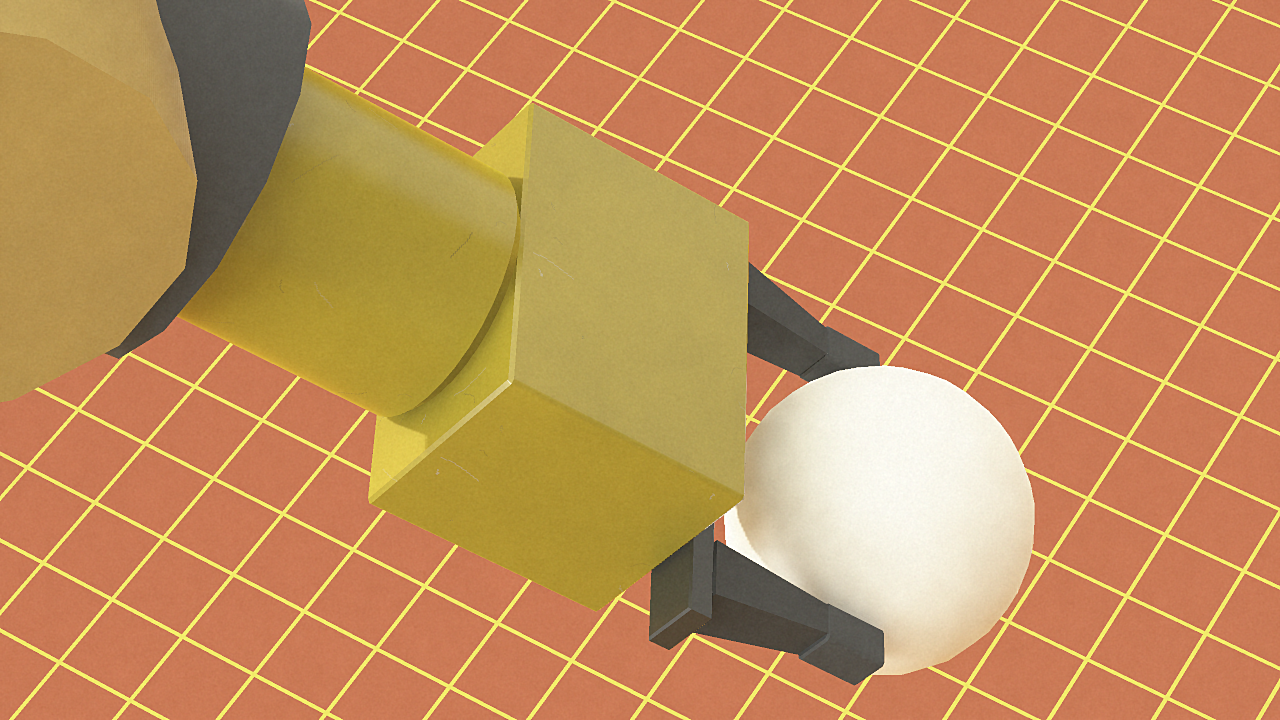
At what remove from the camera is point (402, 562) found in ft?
3.30

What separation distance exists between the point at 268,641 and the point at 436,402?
315 millimetres

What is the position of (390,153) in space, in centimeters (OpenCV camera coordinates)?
(-4.8, -4.0, 67.6)

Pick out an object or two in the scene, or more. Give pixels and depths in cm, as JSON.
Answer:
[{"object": "ball", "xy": [890, 508], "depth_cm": 72.5}]

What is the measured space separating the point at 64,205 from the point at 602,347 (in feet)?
0.40

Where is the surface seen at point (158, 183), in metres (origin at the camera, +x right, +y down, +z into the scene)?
(-0.085, -0.031, 0.619)

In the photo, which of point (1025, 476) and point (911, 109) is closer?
point (1025, 476)

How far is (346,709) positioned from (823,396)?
27.7 cm

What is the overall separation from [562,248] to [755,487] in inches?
2.99

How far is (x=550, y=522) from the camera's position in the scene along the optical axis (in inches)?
27.60

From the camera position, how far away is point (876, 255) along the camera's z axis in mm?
1073

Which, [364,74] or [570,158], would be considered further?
[364,74]

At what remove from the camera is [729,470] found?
0.69 m

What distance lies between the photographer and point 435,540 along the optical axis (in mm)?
1011

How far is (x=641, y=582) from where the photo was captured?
1001 mm

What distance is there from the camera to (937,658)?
0.75 metres

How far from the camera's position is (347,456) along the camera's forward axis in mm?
1030

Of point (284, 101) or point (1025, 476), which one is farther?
point (1025, 476)
